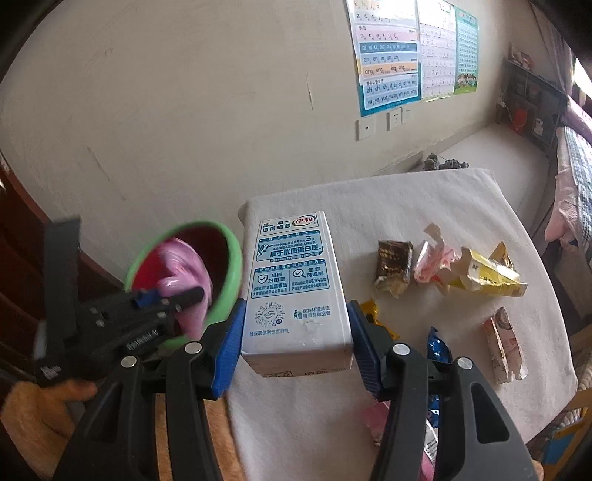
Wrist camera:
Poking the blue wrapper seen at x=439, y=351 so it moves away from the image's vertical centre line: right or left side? left
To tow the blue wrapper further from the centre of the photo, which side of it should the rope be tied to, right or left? right
